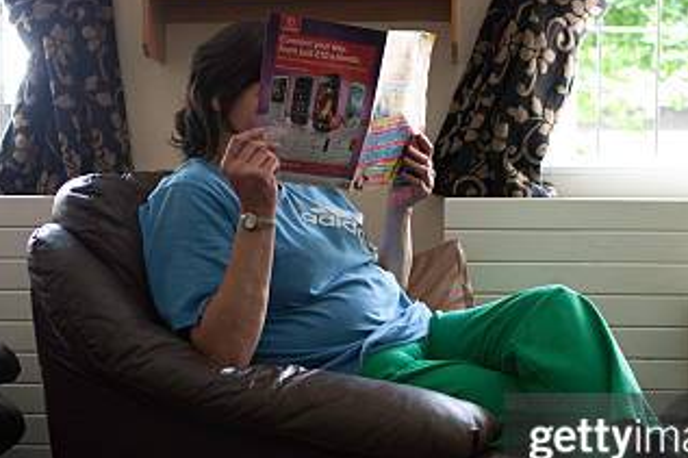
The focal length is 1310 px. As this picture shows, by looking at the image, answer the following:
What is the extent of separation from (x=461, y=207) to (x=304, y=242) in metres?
0.88

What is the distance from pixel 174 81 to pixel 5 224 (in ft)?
1.94

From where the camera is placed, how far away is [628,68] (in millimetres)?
3522

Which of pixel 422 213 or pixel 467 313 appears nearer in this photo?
pixel 467 313

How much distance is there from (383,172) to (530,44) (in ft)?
3.73

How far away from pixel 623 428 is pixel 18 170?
1845 millimetres

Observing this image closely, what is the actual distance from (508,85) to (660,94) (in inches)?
21.2

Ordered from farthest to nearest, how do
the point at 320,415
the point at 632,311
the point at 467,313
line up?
the point at 632,311 → the point at 467,313 → the point at 320,415

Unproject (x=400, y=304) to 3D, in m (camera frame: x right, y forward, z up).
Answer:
(0.10, 2.37, -0.14)

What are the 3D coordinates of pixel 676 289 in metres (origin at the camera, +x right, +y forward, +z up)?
(0.78, 3.03, -0.14)

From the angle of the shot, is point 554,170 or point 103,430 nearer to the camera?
point 103,430

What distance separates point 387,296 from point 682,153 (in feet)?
4.92

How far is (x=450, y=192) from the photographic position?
322 cm

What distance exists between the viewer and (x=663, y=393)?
3036mm

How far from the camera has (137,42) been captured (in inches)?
135

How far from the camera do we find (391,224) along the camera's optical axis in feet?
8.23

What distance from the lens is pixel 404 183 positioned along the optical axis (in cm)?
241

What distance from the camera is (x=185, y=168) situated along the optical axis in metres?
2.18

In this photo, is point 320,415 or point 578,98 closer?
point 320,415

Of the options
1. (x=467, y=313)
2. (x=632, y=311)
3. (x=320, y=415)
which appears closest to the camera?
(x=320, y=415)

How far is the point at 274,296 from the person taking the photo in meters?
2.18

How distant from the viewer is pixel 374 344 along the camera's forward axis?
2.21m

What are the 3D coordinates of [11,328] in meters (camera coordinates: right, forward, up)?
(-0.80, 3.16, -0.24)
